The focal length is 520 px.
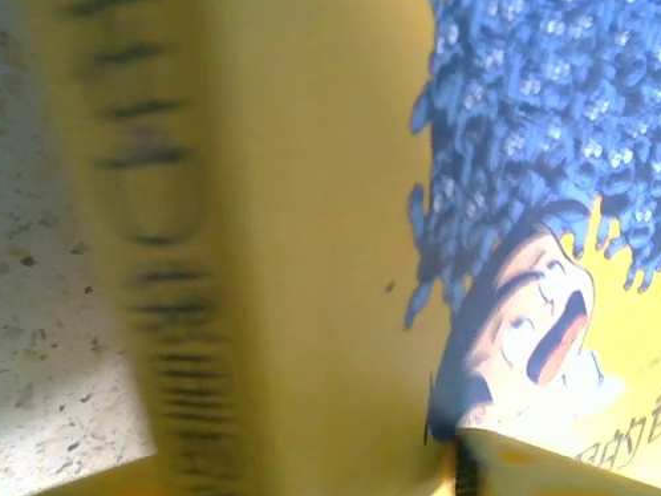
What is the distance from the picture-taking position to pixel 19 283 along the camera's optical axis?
0.281ft

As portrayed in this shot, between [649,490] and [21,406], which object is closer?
[649,490]

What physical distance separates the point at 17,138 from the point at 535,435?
0.117 m

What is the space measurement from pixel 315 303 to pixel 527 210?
0.050 metres

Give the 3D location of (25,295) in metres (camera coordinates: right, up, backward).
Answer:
(-0.051, -0.008, -0.087)

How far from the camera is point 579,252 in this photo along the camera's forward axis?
104mm

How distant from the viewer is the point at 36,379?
0.094m

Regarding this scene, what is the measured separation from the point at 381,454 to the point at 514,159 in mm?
54

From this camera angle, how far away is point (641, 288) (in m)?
0.120

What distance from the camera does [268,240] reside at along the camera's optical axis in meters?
0.056

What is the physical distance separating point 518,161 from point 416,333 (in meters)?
0.035

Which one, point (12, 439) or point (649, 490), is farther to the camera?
point (12, 439)

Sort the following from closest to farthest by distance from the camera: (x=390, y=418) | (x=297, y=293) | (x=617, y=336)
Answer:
(x=297, y=293), (x=390, y=418), (x=617, y=336)

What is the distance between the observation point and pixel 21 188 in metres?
0.081

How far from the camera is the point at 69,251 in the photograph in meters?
0.091

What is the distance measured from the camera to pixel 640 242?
114 millimetres

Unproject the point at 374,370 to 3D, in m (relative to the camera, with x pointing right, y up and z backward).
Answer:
(0.007, -0.018, -0.075)

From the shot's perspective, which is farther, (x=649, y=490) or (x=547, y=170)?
(x=547, y=170)

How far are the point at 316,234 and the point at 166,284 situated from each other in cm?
1.8

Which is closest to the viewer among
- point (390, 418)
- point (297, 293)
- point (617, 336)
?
point (297, 293)

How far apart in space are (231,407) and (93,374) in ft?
0.192

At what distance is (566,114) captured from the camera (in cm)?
9.2

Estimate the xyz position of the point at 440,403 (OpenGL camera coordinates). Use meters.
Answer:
(0.020, -0.028, -0.092)
